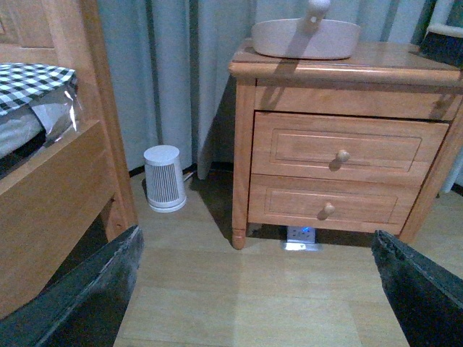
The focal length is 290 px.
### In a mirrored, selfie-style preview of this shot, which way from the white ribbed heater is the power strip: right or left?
left

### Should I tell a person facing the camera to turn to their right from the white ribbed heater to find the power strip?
no

